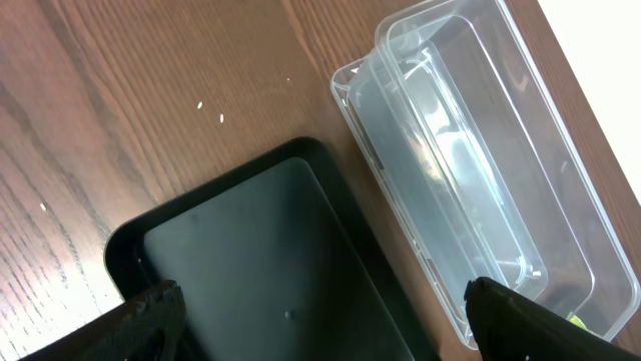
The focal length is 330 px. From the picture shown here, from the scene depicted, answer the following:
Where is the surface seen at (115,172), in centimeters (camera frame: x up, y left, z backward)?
(0.7, 17.0, -26.5)

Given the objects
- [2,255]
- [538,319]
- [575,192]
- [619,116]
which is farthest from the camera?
[619,116]

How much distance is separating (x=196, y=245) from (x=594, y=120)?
53.8 cm

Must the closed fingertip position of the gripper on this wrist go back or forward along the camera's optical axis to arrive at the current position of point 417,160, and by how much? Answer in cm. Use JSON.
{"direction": "forward", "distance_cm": 17.1}

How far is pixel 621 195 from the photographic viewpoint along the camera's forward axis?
0.452 meters

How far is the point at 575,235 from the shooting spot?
31.2 cm

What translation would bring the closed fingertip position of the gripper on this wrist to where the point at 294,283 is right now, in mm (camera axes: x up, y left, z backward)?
(-59, 25, -202)

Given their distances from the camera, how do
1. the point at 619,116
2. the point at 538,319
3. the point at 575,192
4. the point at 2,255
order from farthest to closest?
the point at 619,116 > the point at 575,192 > the point at 2,255 > the point at 538,319

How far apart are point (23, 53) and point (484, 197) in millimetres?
453

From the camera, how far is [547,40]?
0.442 metres

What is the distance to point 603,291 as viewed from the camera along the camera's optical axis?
11.99 inches

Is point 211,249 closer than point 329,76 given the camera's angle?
Yes

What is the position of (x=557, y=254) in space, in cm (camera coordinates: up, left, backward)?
(-7.7, -24.7, -33.9)

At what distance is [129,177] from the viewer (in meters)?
0.268

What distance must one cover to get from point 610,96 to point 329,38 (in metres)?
0.388

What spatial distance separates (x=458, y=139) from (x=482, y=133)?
25 millimetres

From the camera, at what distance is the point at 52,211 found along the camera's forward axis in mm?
249

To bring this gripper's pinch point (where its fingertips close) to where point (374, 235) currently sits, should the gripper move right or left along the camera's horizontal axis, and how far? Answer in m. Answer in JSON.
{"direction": "right", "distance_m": 0.050}

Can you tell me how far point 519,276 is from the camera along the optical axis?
0.371 metres

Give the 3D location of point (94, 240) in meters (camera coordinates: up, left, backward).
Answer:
(-0.047, 0.181, -0.255)

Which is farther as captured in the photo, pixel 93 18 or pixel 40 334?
pixel 93 18

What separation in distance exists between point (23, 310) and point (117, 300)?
60 millimetres

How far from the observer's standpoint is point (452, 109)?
1.206 feet

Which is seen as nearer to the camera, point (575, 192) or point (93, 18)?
point (93, 18)

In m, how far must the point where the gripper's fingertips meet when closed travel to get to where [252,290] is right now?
0.209

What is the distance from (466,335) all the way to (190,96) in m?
0.367

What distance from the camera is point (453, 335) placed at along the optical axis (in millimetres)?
341
